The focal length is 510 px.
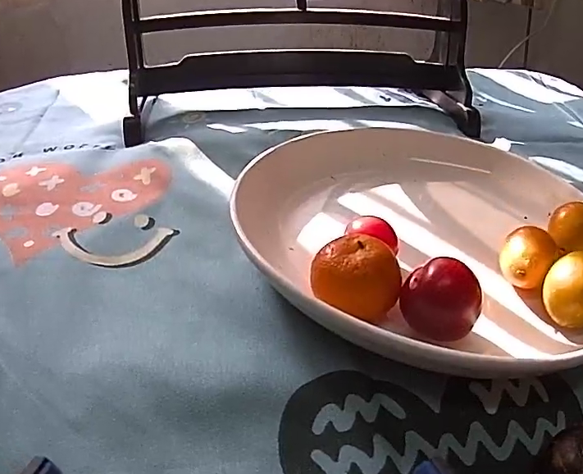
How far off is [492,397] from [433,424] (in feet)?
0.114

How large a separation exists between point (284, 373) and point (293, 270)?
0.229 ft

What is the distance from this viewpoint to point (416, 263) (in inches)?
11.43

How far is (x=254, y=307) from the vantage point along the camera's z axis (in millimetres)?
261

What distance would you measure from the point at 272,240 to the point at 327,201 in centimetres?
7.1

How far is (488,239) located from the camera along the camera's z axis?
0.320 meters

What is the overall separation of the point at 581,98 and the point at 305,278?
0.609 meters

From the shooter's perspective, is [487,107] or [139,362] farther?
[487,107]

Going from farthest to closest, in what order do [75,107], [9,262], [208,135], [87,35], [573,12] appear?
[573,12] > [87,35] > [75,107] > [208,135] > [9,262]

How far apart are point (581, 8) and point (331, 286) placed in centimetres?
132.6

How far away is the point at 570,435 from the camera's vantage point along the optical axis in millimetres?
174

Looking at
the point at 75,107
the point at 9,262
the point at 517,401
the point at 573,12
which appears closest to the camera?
the point at 517,401

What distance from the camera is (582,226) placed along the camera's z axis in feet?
0.902

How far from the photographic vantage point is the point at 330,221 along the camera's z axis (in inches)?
12.82

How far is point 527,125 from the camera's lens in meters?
0.524

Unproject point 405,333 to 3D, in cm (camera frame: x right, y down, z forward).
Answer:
(5.5, 4.5, 23.4)

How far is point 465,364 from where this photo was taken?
0.619 feet

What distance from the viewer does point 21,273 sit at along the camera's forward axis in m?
0.272

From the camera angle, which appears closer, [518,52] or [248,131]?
[248,131]

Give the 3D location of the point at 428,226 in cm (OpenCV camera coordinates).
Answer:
(9.1, -0.9, 32.7)

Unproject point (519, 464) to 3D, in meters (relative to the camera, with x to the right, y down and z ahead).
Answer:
(0.102, 0.093, 0.187)

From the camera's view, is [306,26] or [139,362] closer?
[139,362]

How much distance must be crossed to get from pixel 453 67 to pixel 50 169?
42.4 cm
